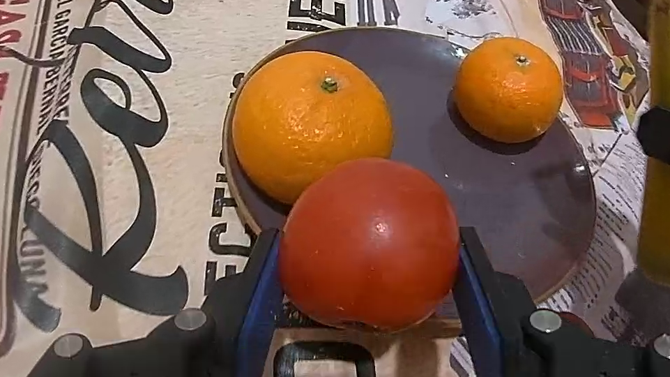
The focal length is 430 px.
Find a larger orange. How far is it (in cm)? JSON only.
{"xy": [312, 123], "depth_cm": 15.7}
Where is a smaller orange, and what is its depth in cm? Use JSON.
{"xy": [507, 90], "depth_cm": 21.8}
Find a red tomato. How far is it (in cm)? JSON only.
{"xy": [369, 246], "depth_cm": 9.4}
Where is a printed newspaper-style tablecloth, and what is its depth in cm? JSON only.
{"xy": [104, 69], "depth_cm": 20.8}
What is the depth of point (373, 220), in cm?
9.6
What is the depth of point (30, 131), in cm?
18.3
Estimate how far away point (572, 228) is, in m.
0.195
